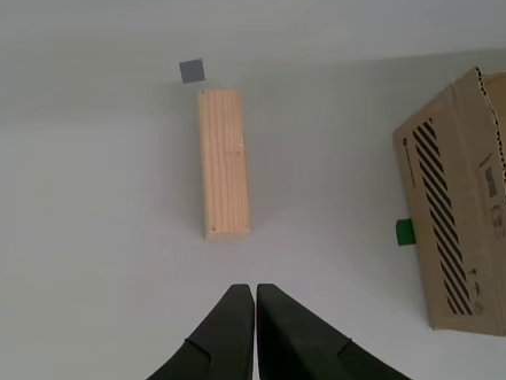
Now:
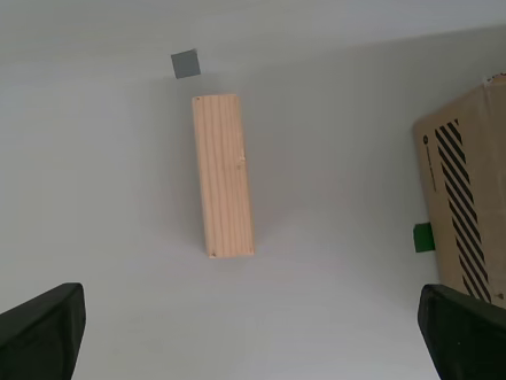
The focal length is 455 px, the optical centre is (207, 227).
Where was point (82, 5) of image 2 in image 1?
[102, 17]
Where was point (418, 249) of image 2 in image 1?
[400, 243]
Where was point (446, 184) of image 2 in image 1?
[424, 178]
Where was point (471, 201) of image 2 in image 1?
[445, 189]
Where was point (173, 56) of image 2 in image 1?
[181, 64]
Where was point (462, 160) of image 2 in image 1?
[437, 153]
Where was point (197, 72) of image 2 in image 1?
[202, 79]
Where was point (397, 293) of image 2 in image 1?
[381, 282]
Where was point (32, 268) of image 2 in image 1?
[41, 246]
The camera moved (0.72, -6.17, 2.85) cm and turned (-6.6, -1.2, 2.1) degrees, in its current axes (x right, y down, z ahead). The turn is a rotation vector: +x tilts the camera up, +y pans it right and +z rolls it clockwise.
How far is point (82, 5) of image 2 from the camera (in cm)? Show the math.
In image 1: (102, 17)
Lens distortion: small
Without the rotation = (102, 17) rotated by (6.6, 1.2, -2.1) degrees = (97, -45)
Parallax in y = -45 - 5 = -50 px
Pixels from centre = -45 - 227 = -272 px
Depth = (focal length × move down - pixels from centre × move ahead) / parallax = (455 × (-6.17) - (-272) × 2.85) / (-50) = (-2807.35 - (-775.2)) / (-50) = -2032.15 / (-50) = 40.6 cm
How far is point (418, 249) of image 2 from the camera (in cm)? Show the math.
In image 1: (400, 243)
Lens distortion: small
Without the rotation = (400, 243) rotated by (6.6, 1.2, -2.1) degrees = (412, 183)
Parallax in y = 183 - 249 = -66 px
Pixels from centre = 183 - 227 = -44 px
Depth = (focal length × move down - pixels from centre × move ahead) / parallax = (455 × (-6.17) - (-44) × 2.85) / (-66) = (-2807.35 - (-125.4)) / (-66) = -2681.95 / (-66) = 40.6 cm
